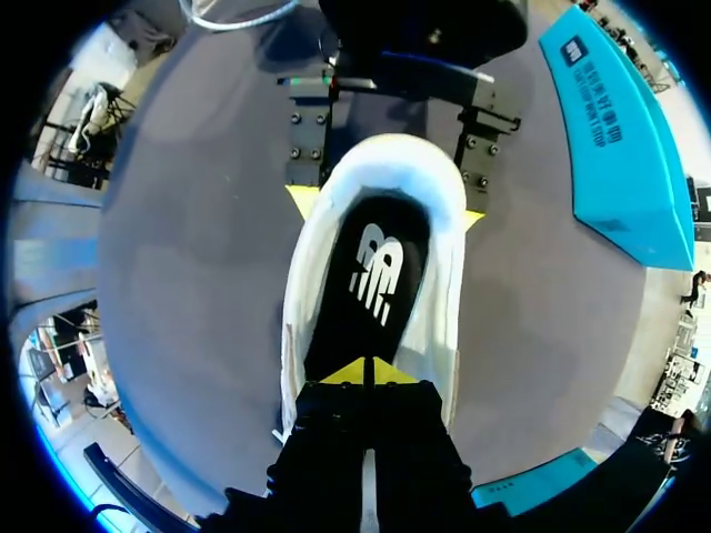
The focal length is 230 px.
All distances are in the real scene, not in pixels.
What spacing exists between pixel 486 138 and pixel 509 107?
2.4cm

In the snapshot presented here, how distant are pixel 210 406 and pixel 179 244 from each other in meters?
0.182

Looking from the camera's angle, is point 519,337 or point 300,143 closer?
point 300,143

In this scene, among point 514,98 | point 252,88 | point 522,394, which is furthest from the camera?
point 522,394

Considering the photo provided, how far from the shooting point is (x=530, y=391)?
206 mm

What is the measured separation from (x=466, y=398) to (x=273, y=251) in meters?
0.230

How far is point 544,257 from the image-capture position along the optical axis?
0.192m

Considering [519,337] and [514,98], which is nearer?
[514,98]

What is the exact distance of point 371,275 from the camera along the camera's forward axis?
0.144 metres

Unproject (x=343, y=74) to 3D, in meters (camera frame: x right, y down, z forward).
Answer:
(-0.014, -0.103, 0.089)

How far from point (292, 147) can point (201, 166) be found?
5.61 inches

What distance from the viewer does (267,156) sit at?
6.77 inches

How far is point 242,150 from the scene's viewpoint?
0.557 ft

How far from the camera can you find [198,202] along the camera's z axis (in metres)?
0.171

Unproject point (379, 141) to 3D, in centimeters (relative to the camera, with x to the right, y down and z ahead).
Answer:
(0.3, -4.0, 6.4)

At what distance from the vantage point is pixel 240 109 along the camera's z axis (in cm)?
16.5

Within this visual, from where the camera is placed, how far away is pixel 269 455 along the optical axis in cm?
19.7
